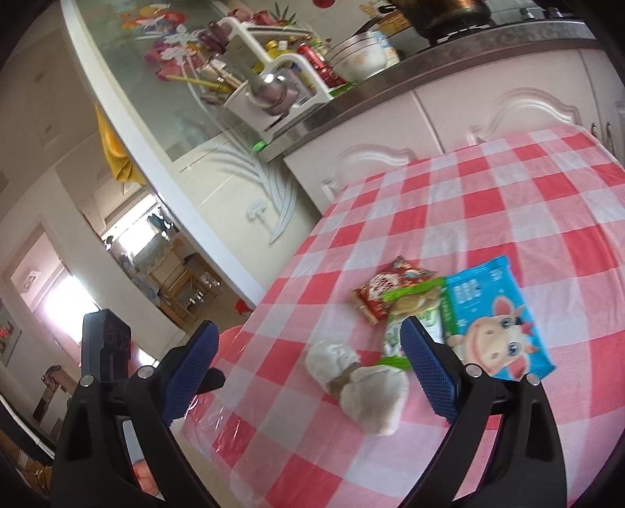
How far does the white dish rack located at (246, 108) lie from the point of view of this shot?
0.480 m
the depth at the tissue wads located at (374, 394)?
0.128 m
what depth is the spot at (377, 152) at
0.487 m
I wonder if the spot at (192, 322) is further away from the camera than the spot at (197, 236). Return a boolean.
true
